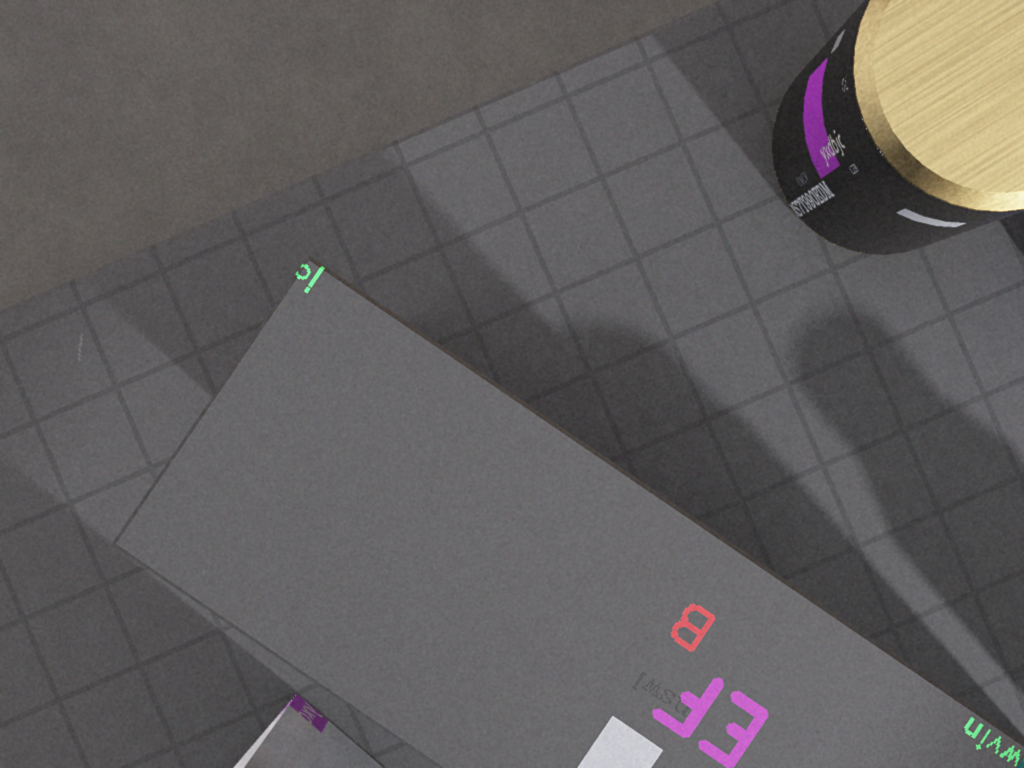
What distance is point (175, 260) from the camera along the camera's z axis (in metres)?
0.428

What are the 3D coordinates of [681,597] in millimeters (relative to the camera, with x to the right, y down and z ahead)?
(31, 39, 227)

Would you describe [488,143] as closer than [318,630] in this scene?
No

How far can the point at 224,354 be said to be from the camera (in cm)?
42.8

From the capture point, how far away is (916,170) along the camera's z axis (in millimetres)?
320

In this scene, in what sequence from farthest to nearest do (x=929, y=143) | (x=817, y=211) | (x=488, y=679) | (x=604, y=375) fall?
1. (x=604, y=375)
2. (x=817, y=211)
3. (x=929, y=143)
4. (x=488, y=679)

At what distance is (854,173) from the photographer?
0.350m

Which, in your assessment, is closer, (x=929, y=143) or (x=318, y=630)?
(x=318, y=630)

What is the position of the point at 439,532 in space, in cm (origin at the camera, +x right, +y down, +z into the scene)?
(-1.3, 2.7, 22.7)

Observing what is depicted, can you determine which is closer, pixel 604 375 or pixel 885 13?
pixel 885 13

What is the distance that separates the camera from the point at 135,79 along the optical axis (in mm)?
1123

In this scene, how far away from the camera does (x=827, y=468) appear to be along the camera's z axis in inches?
16.83

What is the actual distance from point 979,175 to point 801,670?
15.4 cm

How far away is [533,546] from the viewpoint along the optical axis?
227 mm

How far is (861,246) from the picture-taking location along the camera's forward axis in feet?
1.349

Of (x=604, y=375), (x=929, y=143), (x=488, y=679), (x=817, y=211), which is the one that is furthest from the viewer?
(x=604, y=375)

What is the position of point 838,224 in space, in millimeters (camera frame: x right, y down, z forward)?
(104, -51, 398)

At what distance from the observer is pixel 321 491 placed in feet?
0.744

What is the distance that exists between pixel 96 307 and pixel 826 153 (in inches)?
9.67

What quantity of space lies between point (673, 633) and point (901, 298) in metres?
0.238

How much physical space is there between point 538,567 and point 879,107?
0.165m

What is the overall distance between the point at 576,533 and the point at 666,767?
0.045m
